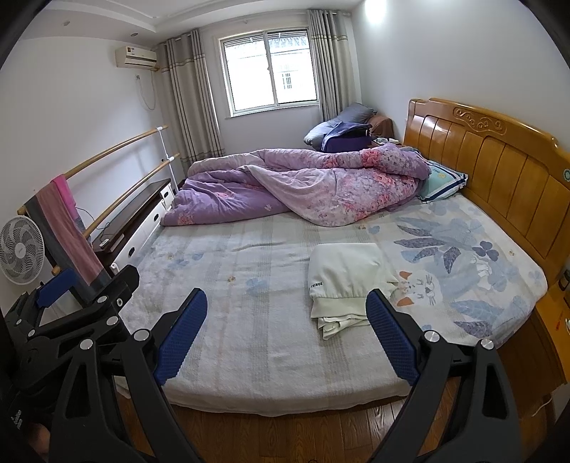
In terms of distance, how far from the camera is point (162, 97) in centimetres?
255.0

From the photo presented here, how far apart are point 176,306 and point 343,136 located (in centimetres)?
227.5

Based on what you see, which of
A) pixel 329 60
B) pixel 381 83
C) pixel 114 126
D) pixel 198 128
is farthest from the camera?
pixel 198 128

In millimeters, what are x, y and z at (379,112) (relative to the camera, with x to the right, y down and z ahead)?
(1273, -1598, 2405)

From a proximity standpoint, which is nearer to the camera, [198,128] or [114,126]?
[114,126]

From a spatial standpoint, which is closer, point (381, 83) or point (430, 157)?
point (430, 157)

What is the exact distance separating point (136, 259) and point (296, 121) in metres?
2.943

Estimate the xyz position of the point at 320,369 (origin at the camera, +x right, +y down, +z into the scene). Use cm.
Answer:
(9.5, 36.2, 48.6)

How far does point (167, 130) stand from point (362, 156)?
3.066 m

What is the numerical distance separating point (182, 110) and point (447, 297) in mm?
3670

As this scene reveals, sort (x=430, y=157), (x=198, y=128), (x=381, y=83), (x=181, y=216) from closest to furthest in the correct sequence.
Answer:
(x=181, y=216) < (x=430, y=157) < (x=381, y=83) < (x=198, y=128)

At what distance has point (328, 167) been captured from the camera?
126.6cm

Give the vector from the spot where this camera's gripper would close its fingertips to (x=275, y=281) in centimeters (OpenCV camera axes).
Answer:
(-3.0, 14.4, 64.6)

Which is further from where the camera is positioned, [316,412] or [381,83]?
[381,83]

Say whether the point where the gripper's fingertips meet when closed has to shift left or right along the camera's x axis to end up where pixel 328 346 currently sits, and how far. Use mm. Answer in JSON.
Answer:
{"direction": "right", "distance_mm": 124}

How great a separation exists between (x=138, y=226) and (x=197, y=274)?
1.384 m

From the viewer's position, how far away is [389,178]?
1035mm

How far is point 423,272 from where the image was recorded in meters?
0.685

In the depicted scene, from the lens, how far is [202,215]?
3.799 feet

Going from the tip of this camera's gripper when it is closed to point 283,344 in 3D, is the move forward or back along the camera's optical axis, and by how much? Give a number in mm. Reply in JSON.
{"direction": "forward", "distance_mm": 433}

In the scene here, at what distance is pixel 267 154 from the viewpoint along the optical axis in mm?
1613

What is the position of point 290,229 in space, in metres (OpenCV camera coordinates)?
(0.032, -0.012, 1.038)

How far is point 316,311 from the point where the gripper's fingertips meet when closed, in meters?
0.535

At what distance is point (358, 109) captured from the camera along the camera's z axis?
2465 millimetres

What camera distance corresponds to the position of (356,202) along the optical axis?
3.289ft

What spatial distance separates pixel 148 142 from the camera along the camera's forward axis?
2.407 m

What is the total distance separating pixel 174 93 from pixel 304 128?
2.116m
